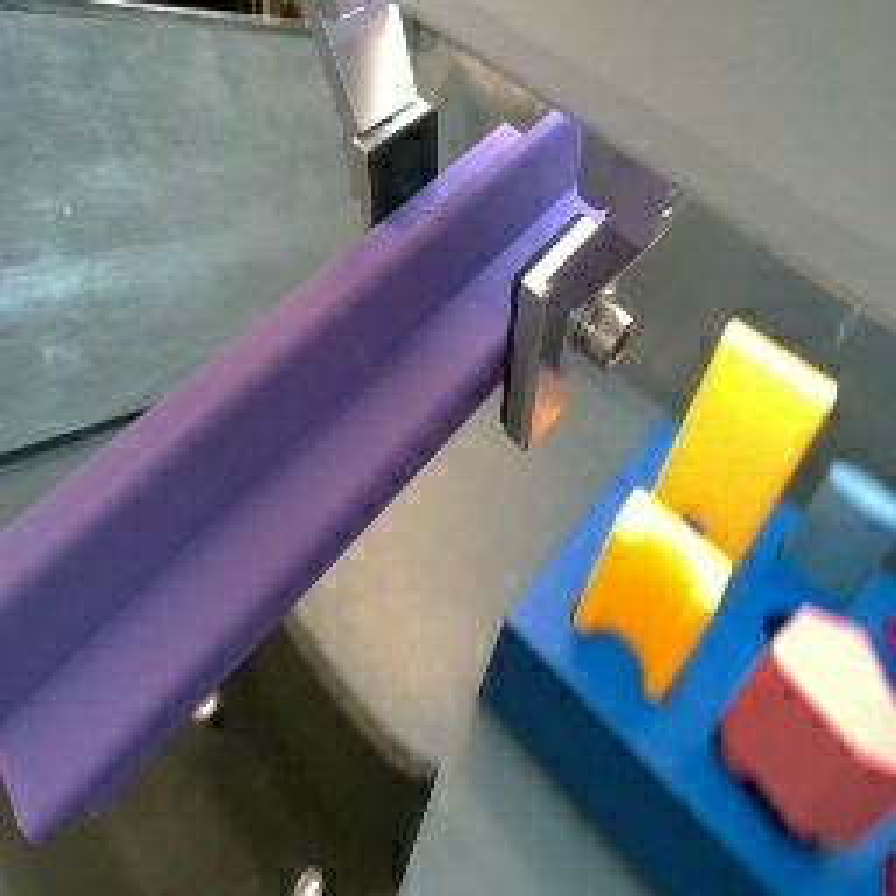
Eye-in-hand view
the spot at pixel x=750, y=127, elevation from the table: 23 cm
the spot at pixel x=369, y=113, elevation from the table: 20 cm
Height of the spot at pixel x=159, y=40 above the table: 13 cm
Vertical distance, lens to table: 24 cm
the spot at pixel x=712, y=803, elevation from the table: 5 cm
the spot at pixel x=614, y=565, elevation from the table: 8 cm
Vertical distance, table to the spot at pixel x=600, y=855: 0 cm
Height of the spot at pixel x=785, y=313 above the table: 12 cm
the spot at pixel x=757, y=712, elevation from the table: 8 cm
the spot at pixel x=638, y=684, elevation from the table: 5 cm
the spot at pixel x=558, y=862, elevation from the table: 0 cm
